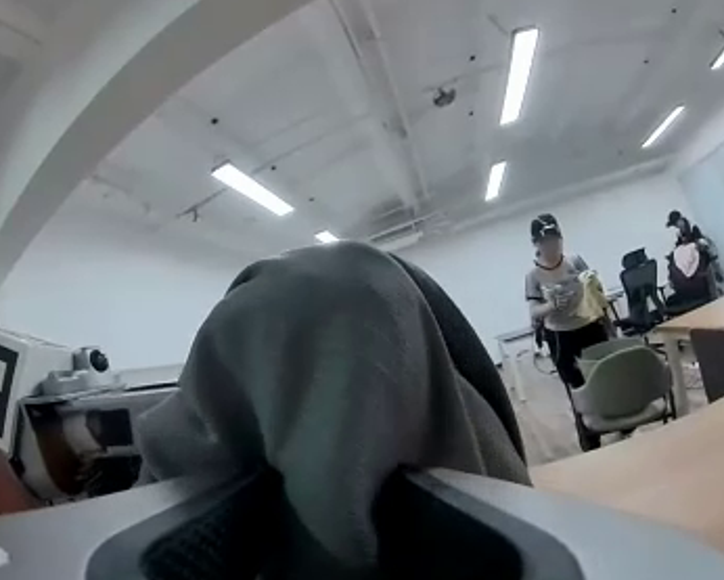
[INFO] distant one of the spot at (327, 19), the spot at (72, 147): The spot at (327, 19)
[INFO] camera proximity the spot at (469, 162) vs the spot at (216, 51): The spot at (216, 51)
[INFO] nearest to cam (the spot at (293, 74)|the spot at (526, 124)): The spot at (293, 74)
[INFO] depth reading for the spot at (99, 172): 262 cm
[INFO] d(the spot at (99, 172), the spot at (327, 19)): 273 cm
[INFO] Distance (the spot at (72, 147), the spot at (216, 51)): 76 cm
